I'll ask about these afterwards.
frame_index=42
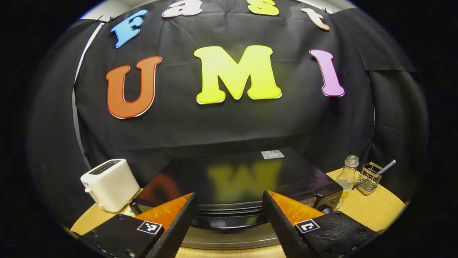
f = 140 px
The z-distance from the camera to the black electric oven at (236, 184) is 0.193 m.
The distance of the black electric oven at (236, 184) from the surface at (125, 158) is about 0.542 m.
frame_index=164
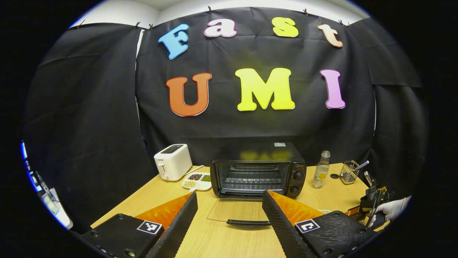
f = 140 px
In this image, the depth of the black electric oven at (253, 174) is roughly 0.583 m.
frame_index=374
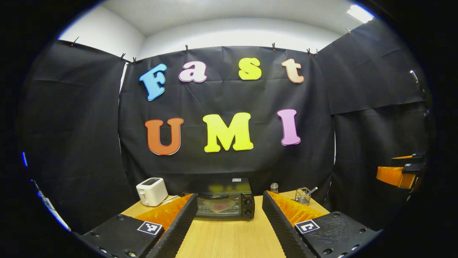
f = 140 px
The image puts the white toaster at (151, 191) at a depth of 0.615 m.
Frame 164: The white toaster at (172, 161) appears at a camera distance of 0.583 m.
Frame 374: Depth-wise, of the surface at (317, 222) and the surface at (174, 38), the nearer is the surface at (317, 222).
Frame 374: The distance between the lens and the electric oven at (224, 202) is 0.545 m.
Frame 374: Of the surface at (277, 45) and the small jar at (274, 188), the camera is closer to the small jar at (274, 188).
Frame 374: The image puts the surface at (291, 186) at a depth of 0.904 m.
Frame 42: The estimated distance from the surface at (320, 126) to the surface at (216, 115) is 0.466 m.
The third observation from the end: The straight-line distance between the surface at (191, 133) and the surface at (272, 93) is 0.364 m.
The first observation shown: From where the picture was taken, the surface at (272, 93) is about 0.516 m away.
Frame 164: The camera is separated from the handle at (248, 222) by 0.314 m.
